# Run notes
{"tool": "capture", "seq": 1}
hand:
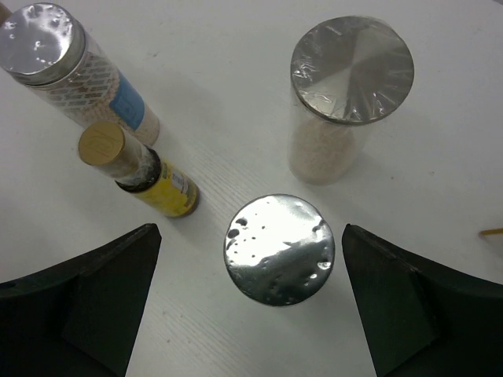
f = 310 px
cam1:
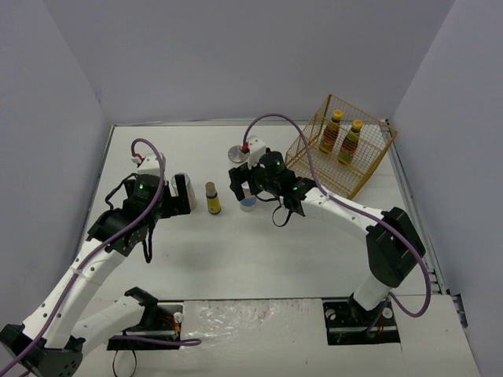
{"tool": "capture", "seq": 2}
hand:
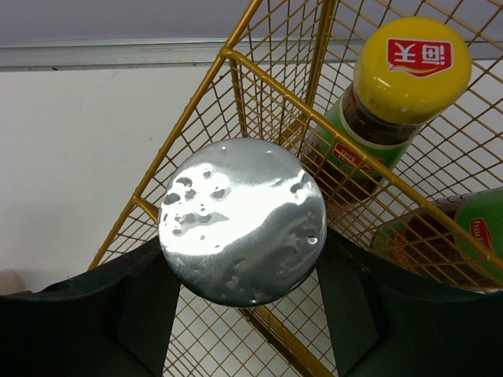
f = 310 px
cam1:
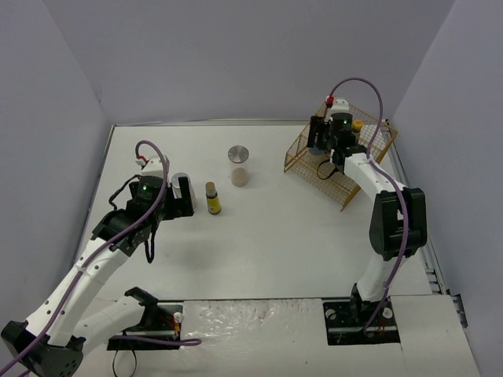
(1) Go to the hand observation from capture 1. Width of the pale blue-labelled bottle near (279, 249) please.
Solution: 0.056m.
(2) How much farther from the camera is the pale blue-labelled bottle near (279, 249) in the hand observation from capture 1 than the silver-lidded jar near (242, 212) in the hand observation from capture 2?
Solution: 0.054m.
